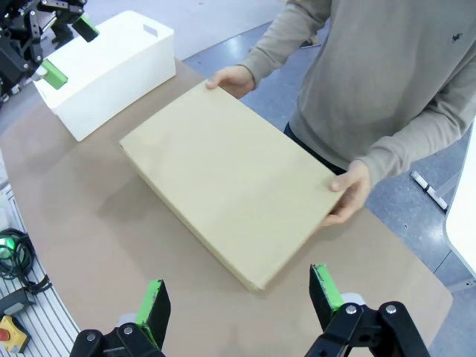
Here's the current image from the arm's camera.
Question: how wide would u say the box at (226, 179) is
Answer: Approximately 23 cm

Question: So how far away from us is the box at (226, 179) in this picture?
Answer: Approximately 42 cm

